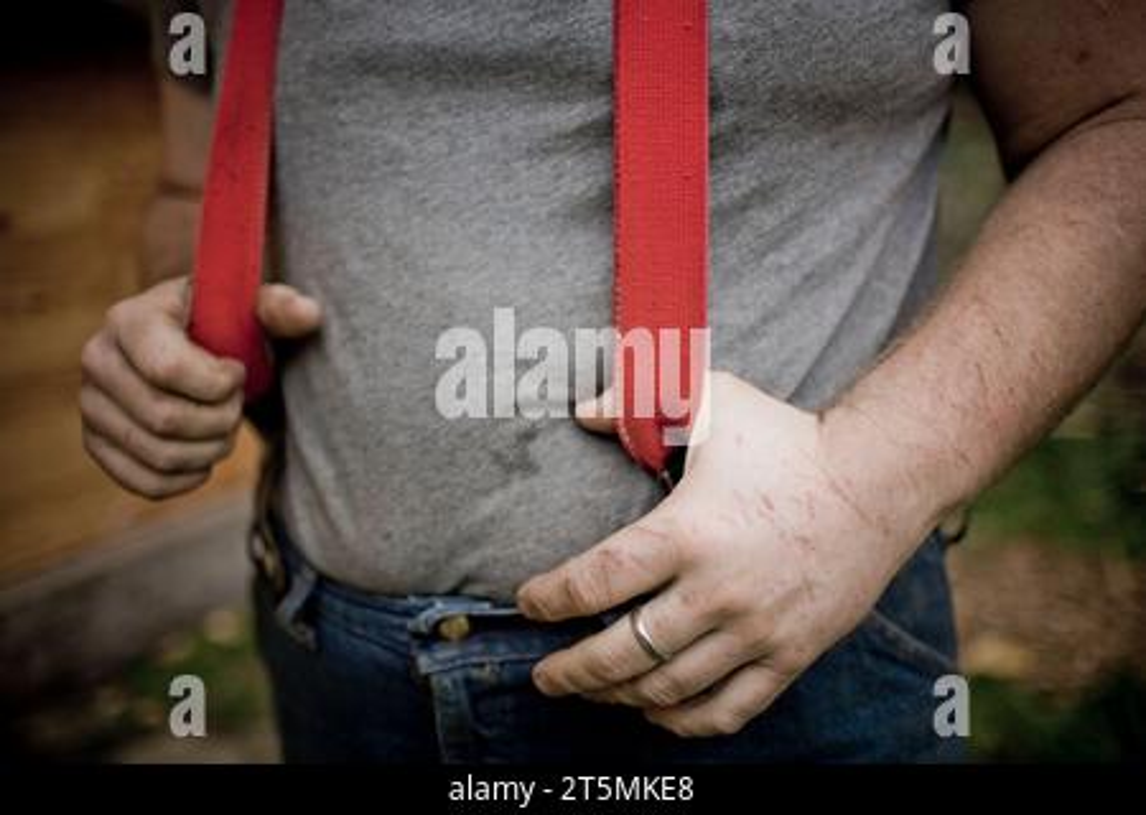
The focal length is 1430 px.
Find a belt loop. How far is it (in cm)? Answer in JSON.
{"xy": [296, 607], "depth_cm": 90.7}
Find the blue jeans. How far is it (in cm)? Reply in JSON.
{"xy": [505, 719], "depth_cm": 84.0}
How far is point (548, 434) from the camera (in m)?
0.817
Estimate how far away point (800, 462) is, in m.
0.743
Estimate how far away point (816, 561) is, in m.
0.735
